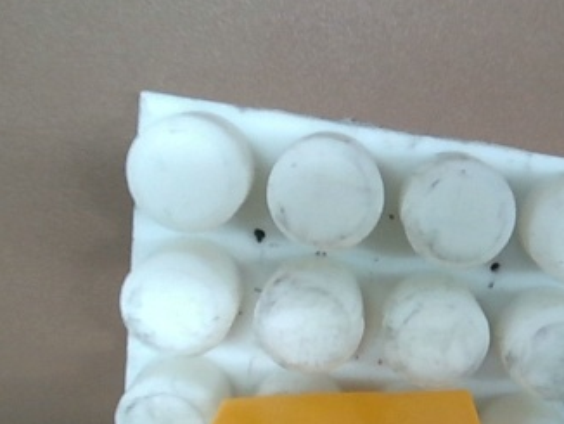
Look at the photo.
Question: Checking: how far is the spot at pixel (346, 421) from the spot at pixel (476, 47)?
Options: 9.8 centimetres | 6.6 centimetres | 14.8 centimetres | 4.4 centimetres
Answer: 9.8 centimetres

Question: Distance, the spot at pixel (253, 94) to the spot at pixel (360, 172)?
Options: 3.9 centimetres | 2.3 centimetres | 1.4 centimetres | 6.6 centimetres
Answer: 3.9 centimetres

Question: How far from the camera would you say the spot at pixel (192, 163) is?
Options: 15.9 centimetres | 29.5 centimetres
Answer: 15.9 centimetres

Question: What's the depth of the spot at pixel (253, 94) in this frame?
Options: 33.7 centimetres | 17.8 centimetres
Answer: 17.8 centimetres

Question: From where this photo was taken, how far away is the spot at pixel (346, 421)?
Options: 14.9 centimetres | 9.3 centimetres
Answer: 14.9 centimetres

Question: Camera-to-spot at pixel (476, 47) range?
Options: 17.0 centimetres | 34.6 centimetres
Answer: 17.0 centimetres

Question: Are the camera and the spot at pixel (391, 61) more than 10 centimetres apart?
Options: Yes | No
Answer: Yes

